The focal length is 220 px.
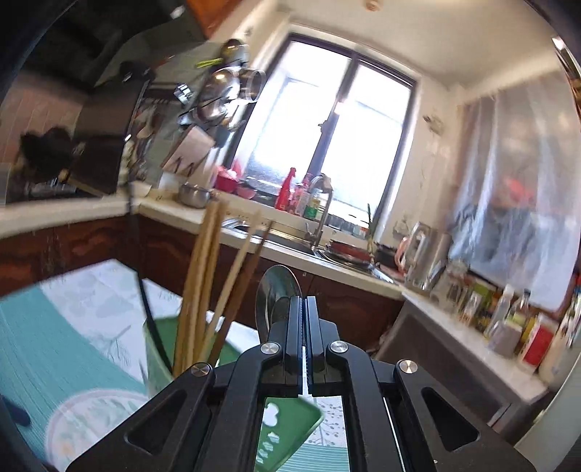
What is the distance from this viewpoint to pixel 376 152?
1452 mm

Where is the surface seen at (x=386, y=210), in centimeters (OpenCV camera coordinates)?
(63.1, -27.0, 143.4)

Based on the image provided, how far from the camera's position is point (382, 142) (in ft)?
4.730

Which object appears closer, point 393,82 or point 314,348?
point 314,348

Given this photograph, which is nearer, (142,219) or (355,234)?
(142,219)

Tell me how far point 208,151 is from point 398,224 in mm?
1266

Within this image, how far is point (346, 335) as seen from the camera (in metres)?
0.817

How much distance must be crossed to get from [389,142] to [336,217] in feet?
2.440

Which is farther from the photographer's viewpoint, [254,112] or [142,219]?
[254,112]

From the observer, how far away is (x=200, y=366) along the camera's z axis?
68mm

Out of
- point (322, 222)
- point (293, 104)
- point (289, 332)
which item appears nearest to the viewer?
point (289, 332)

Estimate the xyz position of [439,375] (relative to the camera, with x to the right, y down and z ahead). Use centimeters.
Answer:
(43.5, 38.0, 49.1)

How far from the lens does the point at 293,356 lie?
78 mm

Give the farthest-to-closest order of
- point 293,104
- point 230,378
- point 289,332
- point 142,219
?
1. point 293,104
2. point 142,219
3. point 289,332
4. point 230,378

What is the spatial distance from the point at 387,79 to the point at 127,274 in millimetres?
2168

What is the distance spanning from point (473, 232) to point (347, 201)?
85.0 centimetres

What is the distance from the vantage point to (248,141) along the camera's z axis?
143.6cm

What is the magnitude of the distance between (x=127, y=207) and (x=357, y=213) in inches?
52.37

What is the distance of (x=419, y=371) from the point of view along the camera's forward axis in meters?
0.061

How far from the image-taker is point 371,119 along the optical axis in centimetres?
142.6

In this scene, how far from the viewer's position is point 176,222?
69.5cm

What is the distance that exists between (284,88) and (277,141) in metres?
0.487

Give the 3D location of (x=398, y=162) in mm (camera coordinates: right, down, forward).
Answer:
(760, -636, 1433)
